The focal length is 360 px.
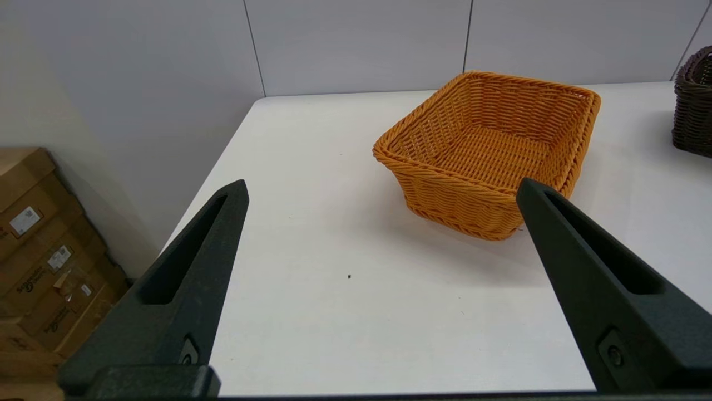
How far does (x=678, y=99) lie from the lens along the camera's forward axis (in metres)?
0.485

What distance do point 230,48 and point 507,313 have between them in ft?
2.098

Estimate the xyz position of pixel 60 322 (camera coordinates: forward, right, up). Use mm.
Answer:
(957, -811, -315)

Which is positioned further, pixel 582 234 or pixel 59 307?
pixel 59 307

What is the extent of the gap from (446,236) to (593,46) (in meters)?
0.531

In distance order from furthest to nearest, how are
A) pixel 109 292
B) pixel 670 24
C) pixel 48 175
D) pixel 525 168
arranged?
1. pixel 109 292
2. pixel 48 175
3. pixel 670 24
4. pixel 525 168

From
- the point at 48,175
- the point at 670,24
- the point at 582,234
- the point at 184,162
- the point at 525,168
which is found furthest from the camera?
the point at 48,175

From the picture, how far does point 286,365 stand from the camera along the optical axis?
0.297 m

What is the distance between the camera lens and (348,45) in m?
0.660

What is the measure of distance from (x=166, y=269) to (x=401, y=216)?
1.189ft

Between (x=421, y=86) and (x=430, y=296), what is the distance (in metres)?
0.490

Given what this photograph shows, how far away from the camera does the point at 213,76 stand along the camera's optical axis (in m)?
0.699

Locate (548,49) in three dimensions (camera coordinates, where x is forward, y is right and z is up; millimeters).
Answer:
(659, 346, 289)

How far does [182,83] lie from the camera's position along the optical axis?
709mm

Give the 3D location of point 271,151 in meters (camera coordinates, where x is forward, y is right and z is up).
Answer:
(0.562, -0.141, 0.085)

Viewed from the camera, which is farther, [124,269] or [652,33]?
[124,269]

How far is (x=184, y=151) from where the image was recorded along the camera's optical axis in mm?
816

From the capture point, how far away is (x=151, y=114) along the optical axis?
0.755m

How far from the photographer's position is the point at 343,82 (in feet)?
2.318

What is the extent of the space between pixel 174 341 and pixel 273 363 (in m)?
0.256

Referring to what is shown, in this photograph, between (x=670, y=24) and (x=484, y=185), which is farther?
(x=670, y=24)

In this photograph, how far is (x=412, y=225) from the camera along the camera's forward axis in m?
0.419

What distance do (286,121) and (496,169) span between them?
365mm
